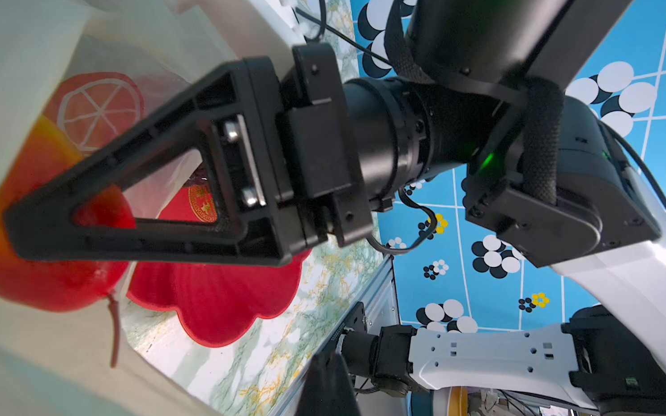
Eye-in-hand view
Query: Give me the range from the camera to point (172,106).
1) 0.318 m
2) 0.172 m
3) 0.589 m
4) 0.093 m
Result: 4)
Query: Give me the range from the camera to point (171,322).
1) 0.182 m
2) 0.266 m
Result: 2)
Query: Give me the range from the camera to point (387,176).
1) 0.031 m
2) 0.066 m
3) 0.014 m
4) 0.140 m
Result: 4)
